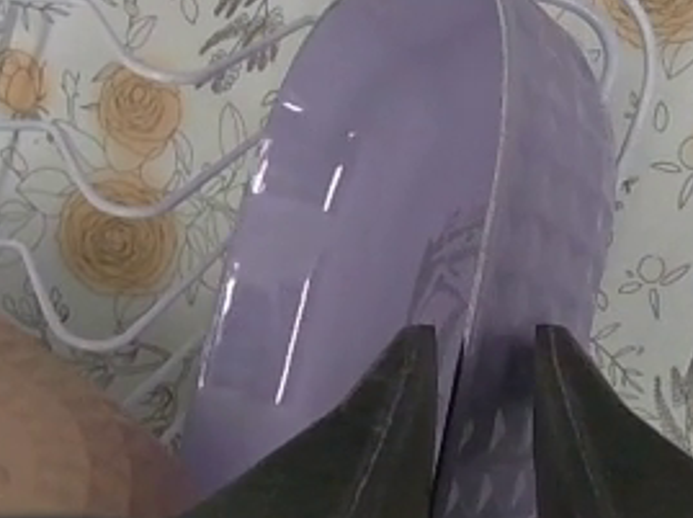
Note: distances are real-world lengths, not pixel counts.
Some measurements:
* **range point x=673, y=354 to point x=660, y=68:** 9 cm
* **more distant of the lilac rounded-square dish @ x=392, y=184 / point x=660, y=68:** point x=660, y=68
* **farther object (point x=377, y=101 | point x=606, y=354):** point x=606, y=354
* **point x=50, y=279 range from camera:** 34 cm
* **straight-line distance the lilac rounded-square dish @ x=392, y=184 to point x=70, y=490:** 10 cm
